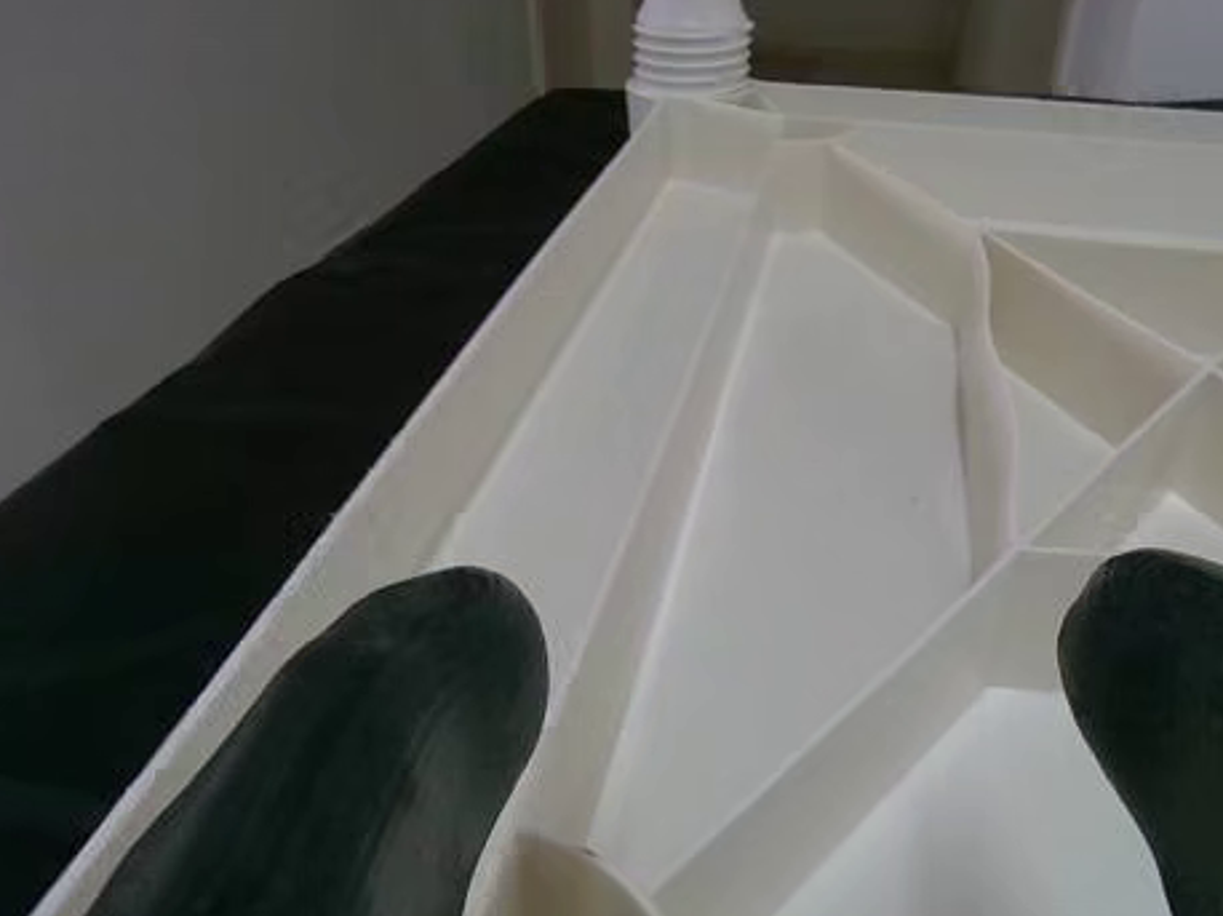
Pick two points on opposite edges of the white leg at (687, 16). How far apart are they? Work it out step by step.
Physical size ≈ 4.0 cm
Endpoints: (640, 14), (749, 20)
Size in pixels = sqrt((749 - 640)^2 + (20 - 14)^2) = 109 px
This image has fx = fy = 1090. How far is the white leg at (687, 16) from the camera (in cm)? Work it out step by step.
Distance from the camera = focal length * physical size / size in pixels = 1090 * 4.0 / 109 = 40.0 cm
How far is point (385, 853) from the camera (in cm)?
6.6
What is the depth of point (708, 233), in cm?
35.2
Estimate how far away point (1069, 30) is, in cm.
64.9
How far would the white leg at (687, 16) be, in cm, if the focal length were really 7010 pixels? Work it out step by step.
Distance from the camera = focal length * physical size / size in pixels = 7010 * 4.0 / 109 = 257.2 cm
